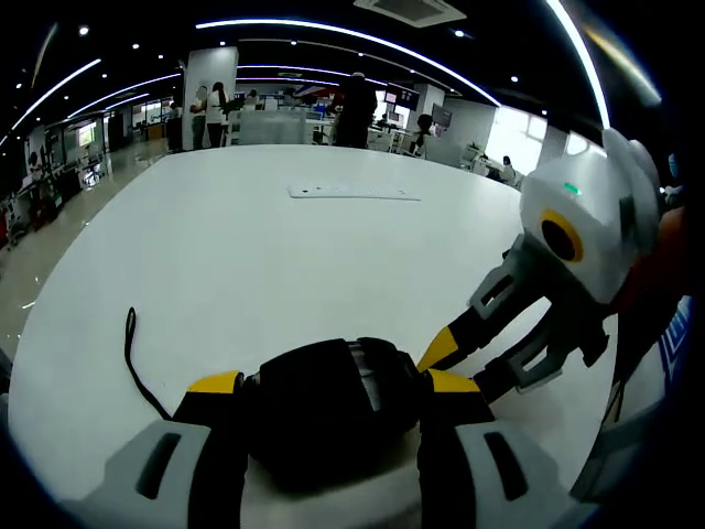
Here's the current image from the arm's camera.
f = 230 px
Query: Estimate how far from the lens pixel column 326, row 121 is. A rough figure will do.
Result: 2.9 m
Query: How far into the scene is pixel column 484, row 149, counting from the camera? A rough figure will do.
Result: 4.8 m
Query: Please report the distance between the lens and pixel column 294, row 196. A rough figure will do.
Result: 0.4 m
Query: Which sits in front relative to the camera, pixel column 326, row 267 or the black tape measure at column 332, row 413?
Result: the black tape measure at column 332, row 413
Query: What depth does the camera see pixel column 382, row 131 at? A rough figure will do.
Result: 3.1 m
